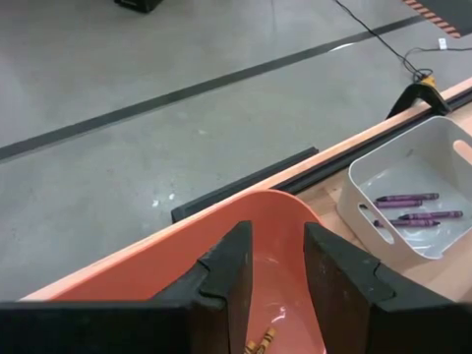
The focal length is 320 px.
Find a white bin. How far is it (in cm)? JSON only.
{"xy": [417, 165], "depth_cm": 48.2}
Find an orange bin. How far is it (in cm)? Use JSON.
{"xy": [137, 270], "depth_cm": 28.2}
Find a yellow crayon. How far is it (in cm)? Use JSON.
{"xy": [270, 333], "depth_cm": 34.0}
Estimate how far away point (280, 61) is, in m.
1.928
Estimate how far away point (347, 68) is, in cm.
193.2
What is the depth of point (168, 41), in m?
1.959
